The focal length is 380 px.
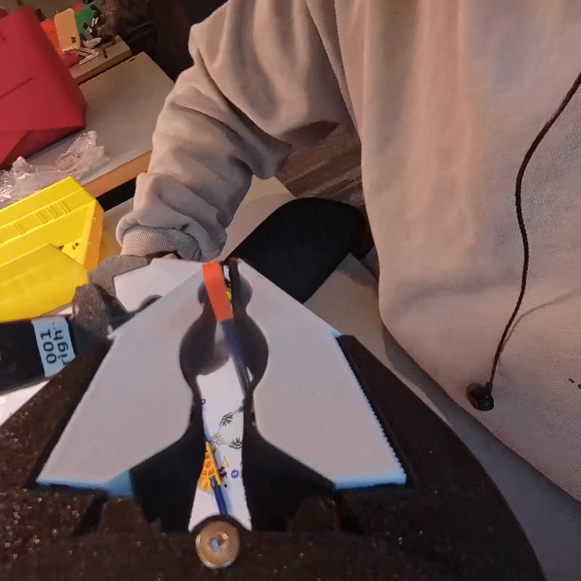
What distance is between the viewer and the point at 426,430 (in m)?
0.08

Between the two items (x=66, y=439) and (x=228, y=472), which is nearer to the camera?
(x=66, y=439)

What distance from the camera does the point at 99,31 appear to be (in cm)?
285.1

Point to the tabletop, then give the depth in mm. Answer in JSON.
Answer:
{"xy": [563, 539], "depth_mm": 232}

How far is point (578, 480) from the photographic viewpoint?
8.92 inches

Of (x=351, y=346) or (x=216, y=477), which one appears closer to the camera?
(x=351, y=346)

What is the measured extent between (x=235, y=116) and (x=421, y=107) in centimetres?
19.3

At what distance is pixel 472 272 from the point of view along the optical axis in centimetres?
23.3

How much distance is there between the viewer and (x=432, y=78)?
8.78 inches

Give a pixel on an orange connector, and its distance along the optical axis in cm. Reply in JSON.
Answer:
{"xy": [216, 291], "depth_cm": 11.8}

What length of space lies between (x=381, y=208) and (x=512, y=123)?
0.11 meters

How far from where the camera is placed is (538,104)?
17.6cm

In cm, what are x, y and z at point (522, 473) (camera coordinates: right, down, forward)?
(14.0, 11.5, 25.9)

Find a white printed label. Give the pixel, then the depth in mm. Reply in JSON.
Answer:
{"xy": [54, 347], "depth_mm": 234}

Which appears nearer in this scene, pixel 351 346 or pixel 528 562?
pixel 528 562

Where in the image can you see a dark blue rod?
(240, 361)

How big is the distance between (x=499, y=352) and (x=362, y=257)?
0.720 feet

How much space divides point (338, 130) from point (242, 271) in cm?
196.3

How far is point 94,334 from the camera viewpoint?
24.3 cm

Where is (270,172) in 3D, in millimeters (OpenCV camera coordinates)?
(-28, -129, 423)

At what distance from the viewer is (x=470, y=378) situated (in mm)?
264
